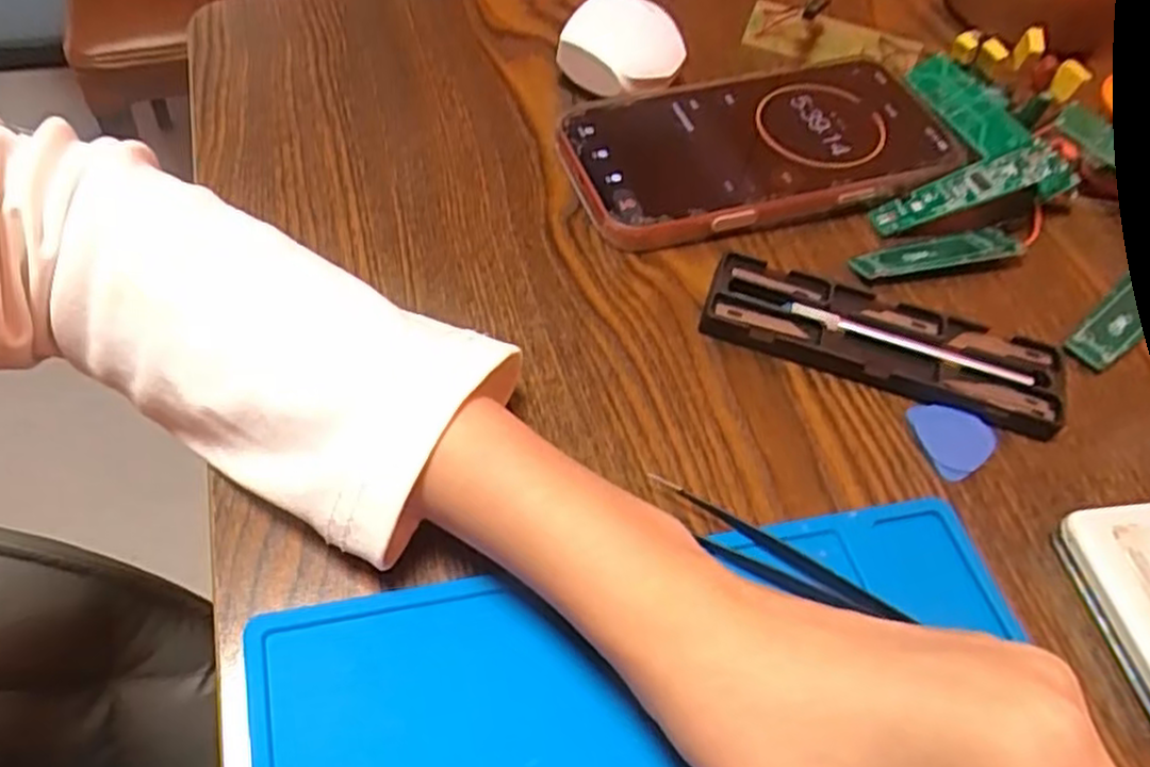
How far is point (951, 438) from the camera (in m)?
0.275
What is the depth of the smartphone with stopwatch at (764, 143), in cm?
34.1
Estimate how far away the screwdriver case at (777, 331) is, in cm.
29.3
